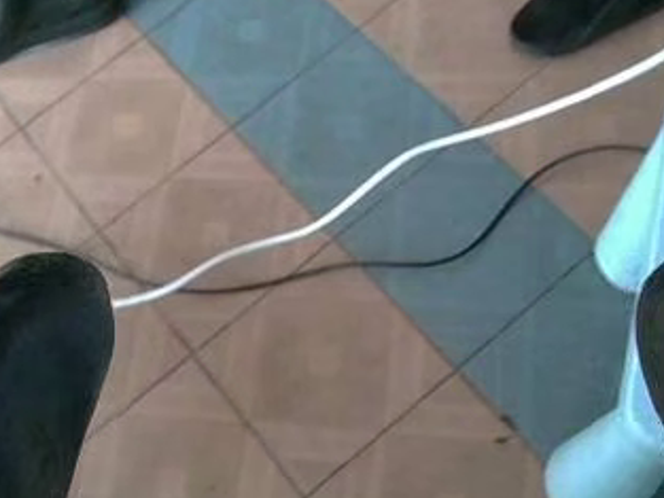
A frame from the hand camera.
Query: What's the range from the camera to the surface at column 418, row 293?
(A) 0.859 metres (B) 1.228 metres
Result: (A) 0.859 metres
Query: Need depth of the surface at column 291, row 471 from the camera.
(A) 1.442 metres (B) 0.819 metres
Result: (B) 0.819 metres
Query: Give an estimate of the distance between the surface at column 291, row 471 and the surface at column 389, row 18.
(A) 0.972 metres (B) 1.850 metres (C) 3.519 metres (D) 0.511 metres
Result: (D) 0.511 metres
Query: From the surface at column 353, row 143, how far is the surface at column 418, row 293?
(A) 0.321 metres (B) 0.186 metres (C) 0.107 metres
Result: (B) 0.186 metres
